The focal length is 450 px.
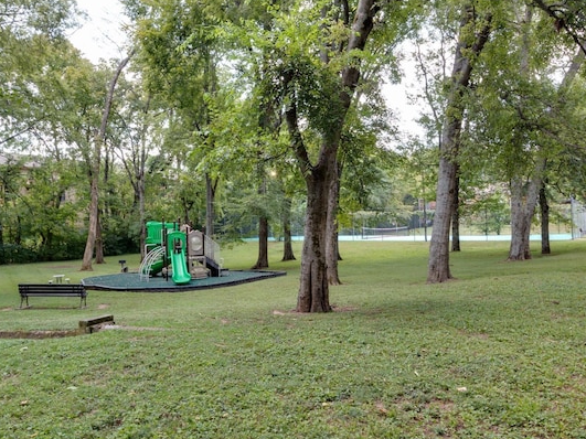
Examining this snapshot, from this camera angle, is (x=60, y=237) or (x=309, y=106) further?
(x=60, y=237)

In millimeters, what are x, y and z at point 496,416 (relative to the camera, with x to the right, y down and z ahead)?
(1479, 1435, 3263)

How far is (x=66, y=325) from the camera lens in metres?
7.57

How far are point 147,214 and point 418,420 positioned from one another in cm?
3480

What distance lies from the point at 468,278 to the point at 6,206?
21.0 metres

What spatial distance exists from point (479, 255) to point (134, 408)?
74.3 ft

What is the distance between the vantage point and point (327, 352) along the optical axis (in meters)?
4.97

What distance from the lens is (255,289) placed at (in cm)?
1489

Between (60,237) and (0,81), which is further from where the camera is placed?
(60,237)

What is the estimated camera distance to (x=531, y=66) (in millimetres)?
10595

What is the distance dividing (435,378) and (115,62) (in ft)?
97.3

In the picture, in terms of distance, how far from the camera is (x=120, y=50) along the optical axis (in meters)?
27.2

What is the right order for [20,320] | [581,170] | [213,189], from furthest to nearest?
[213,189], [581,170], [20,320]

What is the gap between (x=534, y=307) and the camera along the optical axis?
7.22 m

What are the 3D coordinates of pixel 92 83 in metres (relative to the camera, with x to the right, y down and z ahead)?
(-13.11, -8.89, 29.43)

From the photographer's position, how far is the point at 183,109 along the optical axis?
20991 millimetres

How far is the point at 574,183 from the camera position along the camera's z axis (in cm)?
1837

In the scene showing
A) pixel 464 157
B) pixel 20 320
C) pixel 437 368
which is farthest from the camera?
pixel 464 157

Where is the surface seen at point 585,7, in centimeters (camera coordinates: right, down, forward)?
(528, -383, 810)

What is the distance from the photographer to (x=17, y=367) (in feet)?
15.9

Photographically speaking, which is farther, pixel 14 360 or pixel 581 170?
pixel 581 170

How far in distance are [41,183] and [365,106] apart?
1246cm

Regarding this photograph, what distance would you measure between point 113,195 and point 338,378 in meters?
38.7
